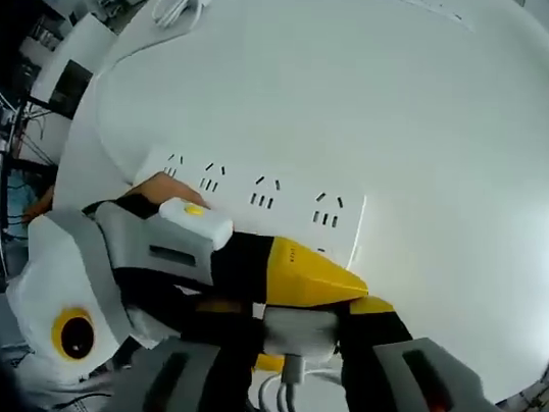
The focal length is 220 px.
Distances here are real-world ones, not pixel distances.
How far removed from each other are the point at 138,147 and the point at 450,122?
348 mm

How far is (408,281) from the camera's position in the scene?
0.15m

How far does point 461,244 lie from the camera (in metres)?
0.14

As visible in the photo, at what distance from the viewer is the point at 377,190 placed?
6.31 inches

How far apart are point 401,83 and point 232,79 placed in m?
0.17

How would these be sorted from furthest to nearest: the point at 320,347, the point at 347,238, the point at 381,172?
the point at 381,172, the point at 347,238, the point at 320,347

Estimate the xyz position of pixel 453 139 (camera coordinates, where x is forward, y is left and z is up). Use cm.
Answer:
(14.5, -16.8, 6.3)

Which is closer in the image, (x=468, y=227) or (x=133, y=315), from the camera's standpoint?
(x=133, y=315)

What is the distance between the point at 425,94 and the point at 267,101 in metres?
0.16

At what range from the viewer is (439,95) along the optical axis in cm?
15.0

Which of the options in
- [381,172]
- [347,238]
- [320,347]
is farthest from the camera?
[381,172]

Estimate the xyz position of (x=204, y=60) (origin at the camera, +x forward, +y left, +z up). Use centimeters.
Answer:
(21.2, 9.1, 17.6)

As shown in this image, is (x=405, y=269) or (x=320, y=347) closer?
(x=320, y=347)

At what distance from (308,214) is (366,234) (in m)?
0.06

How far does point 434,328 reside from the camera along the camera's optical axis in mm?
136

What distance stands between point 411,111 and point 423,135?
25mm

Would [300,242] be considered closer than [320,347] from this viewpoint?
No

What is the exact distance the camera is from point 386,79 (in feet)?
0.54

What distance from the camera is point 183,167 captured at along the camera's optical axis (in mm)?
171

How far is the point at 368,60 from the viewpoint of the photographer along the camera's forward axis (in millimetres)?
168

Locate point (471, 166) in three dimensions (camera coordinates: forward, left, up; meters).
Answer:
(0.139, -0.187, 0.037)

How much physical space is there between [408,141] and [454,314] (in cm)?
17.3

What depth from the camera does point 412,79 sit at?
15.7 centimetres
